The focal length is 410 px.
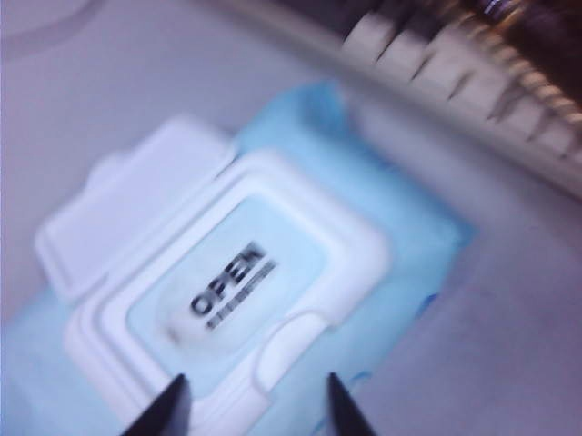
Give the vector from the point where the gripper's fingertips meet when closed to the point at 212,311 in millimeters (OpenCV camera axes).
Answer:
(-23, -2, 60)

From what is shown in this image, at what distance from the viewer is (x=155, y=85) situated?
265mm

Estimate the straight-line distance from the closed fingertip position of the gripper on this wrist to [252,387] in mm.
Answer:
54

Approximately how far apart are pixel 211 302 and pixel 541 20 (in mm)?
215

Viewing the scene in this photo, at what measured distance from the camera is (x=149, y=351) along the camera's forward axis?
0.150m

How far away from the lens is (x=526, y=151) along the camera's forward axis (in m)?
0.230

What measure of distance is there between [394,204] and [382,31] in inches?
4.86

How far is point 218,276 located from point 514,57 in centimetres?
18.5

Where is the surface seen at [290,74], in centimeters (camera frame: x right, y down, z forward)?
(-0.4, -9.5, 27.4)

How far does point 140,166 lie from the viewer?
212 mm

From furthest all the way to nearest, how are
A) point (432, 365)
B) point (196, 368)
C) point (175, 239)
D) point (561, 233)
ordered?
point (561, 233), point (432, 365), point (175, 239), point (196, 368)

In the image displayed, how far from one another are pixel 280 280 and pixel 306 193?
38 mm

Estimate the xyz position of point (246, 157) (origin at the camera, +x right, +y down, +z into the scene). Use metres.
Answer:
(-0.022, -0.026, 0.185)

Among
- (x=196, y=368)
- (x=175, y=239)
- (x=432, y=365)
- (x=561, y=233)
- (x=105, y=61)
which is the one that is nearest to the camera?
(x=196, y=368)

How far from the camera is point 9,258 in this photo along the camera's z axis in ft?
0.714

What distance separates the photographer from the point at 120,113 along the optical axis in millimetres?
256

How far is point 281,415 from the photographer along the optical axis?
0.149 metres

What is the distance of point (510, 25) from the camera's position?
216 mm

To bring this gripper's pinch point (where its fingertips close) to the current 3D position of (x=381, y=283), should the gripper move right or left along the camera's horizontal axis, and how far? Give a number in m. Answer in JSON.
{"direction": "right", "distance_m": 0.042}

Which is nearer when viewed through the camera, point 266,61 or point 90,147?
point 90,147

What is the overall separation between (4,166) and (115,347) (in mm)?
153

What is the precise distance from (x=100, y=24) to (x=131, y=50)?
3.3cm

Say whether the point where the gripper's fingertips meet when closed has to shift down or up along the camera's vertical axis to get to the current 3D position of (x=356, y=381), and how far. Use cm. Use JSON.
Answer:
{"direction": "down", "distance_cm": 2.8}

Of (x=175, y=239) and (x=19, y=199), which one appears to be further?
(x=19, y=199)

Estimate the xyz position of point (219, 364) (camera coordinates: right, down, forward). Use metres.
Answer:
(-0.027, 0.052, 0.147)

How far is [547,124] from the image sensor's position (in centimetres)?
22.4
